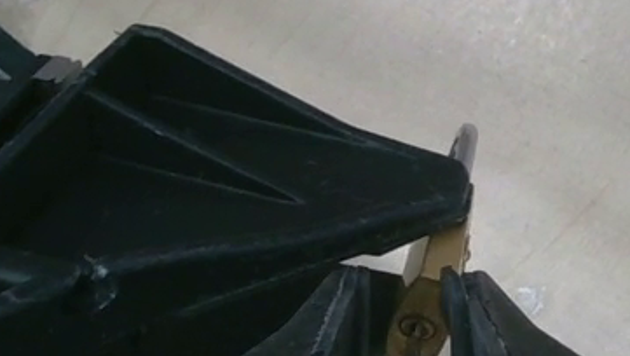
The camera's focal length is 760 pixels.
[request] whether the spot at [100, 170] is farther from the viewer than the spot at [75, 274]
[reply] yes
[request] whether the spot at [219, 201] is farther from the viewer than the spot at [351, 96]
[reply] no
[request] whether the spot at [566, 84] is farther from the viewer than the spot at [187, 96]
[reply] yes
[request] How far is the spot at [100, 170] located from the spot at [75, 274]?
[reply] ~3.7 centimeters
